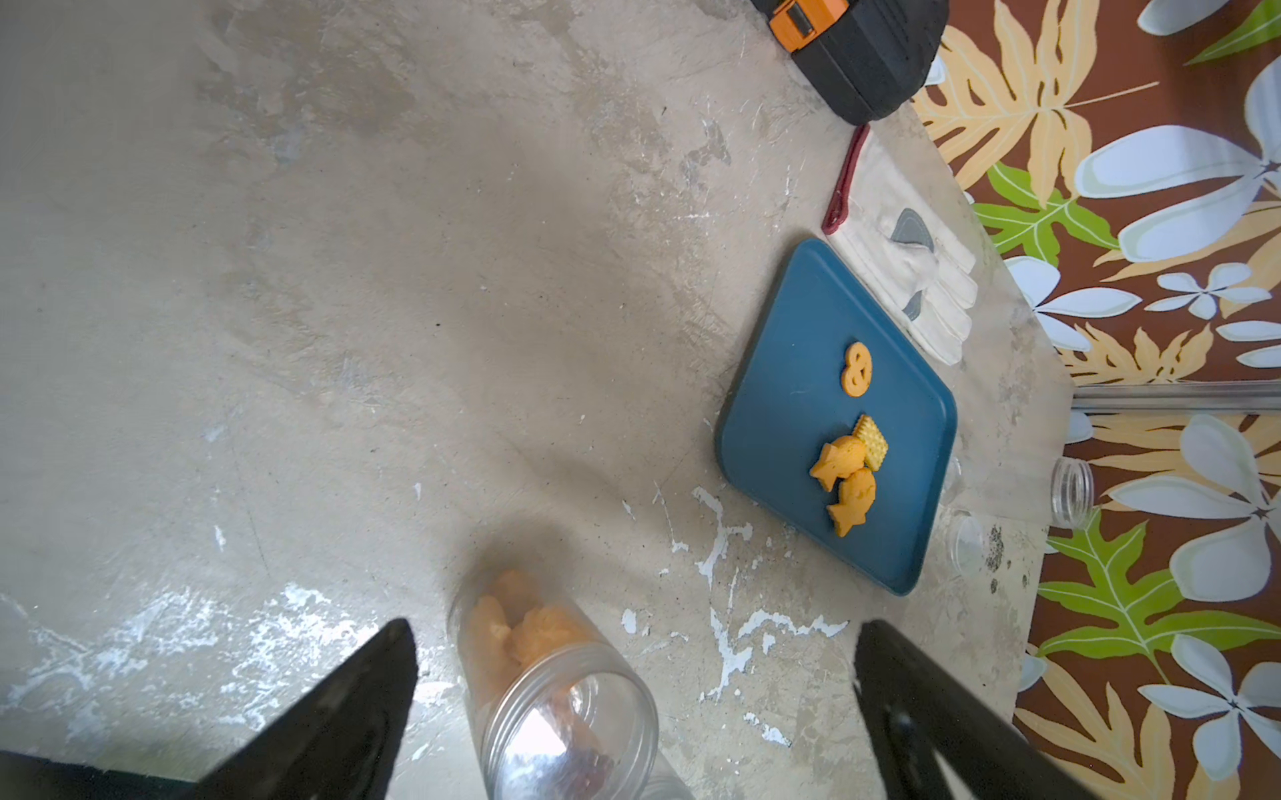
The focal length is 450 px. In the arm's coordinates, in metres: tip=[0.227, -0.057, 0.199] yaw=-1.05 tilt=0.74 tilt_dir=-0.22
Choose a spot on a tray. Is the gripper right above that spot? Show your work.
Tray: at (789, 409)
Where the gripper would land: (462, 506)
Offset right in the picture ~ 0.265 m
Offset up in the picture ~ 0.054 m
Picture right, in the arm's axes = (cos(yaw), sin(yaw)) = (cos(-1.05), sin(-1.05)) = (0.498, -0.867)
Picture up, in the arm's axes = (-sin(yaw), cos(yaw)) = (0.867, 0.498)
Move = offset right * picture right + offset up * picture up = 0.265 * (0.498, -0.867) + 0.054 * (0.867, 0.498) = (0.179, -0.203) m
New position = tip + move = (0.227, -0.057) + (0.179, -0.203) = (0.406, -0.260) m
Length of the move = sqrt(0.179**2 + (-0.203)**2) = 0.271 m
Lined up (within 0.02 m)? 0.271 >= 0.02, so no
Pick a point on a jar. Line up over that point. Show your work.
Jar: at (562, 712)
Where the gripper would land: (462, 506)
Offset right in the picture ~ 0.012 m
Offset up in the picture ~ -0.050 m
Picture right, in the arm's axes = (cos(yaw), sin(yaw)) = (cos(-1.05), sin(-1.05)) = (0.498, -0.867)
Picture up, in the arm's axes = (-sin(yaw), cos(yaw)) = (0.867, 0.498)
Move = offset right * picture right + offset up * picture up = 0.012 * (0.498, -0.867) + (-0.050) * (0.867, 0.498) = (-0.037, -0.035) m
New position = tip + move = (0.227, -0.057) + (-0.037, -0.035) = (0.190, -0.092) m
Length of the move = sqrt((-0.037)**2 + (-0.035)**2) = 0.051 m
Lined up already (within 0.02 m)? 0.051 >= 0.02, so no
